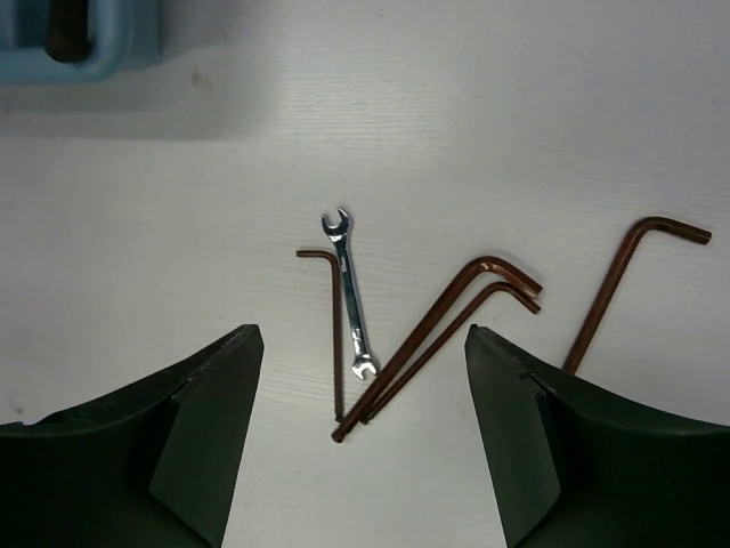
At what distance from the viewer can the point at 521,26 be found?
26.4 cm

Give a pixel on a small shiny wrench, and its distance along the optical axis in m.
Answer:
(351, 291), 0.311 m

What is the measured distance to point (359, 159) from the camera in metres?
0.301

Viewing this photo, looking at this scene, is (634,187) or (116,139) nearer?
(634,187)

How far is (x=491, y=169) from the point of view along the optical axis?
279mm

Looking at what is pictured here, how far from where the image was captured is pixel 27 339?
1.335ft

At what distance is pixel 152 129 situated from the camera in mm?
343

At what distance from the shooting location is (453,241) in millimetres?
291

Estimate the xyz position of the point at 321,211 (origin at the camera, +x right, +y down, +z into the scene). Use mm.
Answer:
(-28, -42, 313)

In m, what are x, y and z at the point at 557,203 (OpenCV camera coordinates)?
(0.119, -0.041, 0.271)

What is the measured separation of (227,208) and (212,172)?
0.029m

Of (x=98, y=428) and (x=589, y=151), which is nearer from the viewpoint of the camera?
(x=98, y=428)

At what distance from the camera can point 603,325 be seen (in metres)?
0.272

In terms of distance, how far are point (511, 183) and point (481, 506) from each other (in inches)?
8.59

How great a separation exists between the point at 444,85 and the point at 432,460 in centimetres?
25.1

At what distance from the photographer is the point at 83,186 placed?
14.51 inches

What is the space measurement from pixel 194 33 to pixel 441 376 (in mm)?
301

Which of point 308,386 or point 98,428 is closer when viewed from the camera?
point 98,428
